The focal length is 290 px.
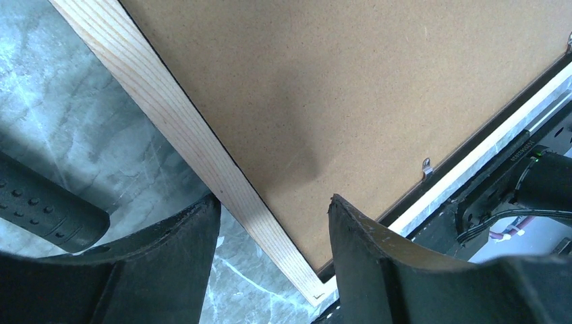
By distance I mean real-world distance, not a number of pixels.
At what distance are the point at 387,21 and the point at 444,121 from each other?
9.4 centimetres

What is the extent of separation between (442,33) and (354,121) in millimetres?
75

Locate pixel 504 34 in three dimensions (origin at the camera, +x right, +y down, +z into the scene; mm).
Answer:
(150, -88, 197)

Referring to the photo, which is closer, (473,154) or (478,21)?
(478,21)

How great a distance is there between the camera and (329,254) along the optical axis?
0.649 ft

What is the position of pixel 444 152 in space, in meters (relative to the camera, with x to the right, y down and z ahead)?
(0.121, -0.009, 0.220)

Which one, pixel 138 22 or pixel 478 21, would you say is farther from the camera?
pixel 478 21

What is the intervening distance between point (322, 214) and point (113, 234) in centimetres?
11.1

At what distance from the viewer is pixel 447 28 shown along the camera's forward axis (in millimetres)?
168

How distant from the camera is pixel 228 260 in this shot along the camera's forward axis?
0.172 m

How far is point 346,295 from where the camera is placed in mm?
103

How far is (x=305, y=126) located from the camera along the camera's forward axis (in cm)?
14.8

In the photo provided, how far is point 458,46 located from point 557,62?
142 millimetres

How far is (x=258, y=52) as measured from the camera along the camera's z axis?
0.122 meters

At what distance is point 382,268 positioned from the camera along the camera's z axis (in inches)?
2.58

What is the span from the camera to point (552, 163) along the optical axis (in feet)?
0.932

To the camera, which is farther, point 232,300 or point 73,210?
point 232,300
